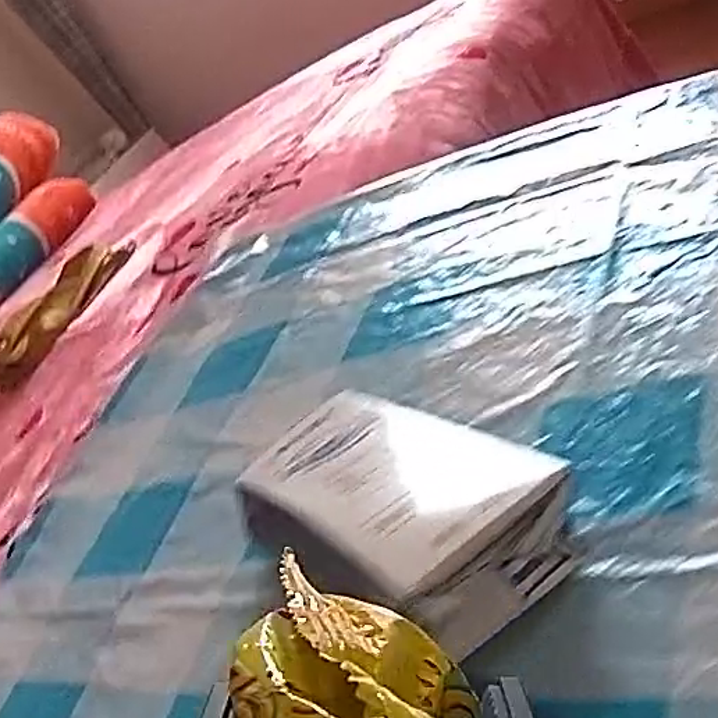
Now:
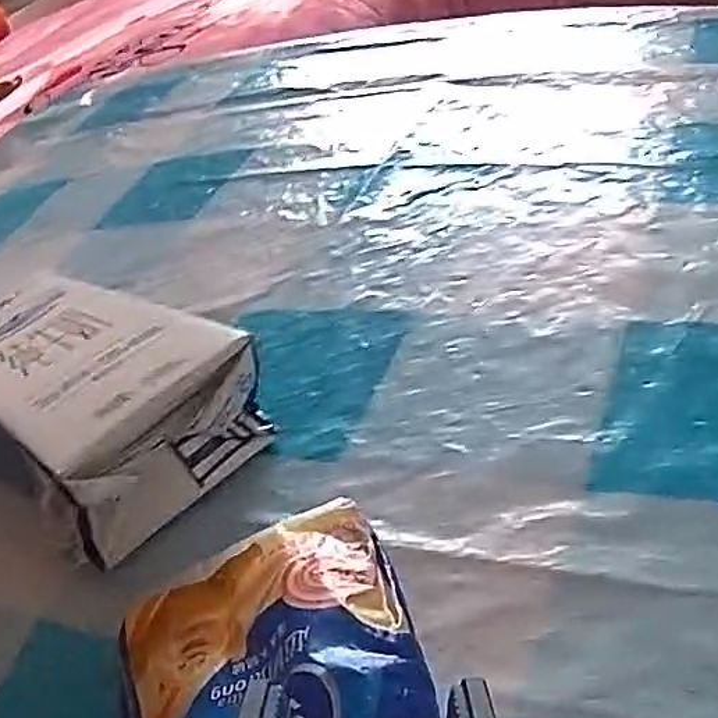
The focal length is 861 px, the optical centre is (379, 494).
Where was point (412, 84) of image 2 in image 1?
[593, 174]
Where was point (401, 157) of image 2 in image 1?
[622, 242]
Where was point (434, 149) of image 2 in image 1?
[648, 229]
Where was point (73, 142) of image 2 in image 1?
[267, 289]
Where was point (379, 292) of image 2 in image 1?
[663, 363]
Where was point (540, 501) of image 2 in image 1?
out of view
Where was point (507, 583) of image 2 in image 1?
out of view
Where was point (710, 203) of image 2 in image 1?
out of view
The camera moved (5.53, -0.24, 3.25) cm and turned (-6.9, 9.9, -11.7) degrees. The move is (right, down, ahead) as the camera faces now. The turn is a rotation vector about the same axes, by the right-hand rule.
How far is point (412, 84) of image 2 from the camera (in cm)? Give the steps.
Same point in image 1: (593, 174)
Lens distortion: too large to triangulate
Depth ≈ 34.0 cm
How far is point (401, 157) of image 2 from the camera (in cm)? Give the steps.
Same point in image 1: (622, 242)
Lens distortion: too large to triangulate
Depth ≈ 29.4 cm
